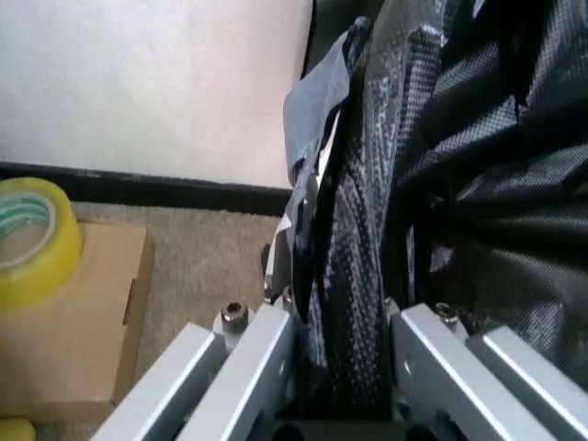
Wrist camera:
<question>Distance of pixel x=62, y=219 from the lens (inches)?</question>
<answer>14.2 in</answer>
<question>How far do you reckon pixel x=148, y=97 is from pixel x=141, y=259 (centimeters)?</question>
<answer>16.6 cm</answer>
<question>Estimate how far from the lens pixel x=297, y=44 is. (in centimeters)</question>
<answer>38.6 cm</answer>
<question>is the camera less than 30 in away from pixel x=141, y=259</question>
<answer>yes</answer>
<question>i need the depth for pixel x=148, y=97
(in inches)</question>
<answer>15.9 in</answer>
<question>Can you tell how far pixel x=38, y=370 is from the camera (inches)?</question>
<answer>12.3 in</answer>
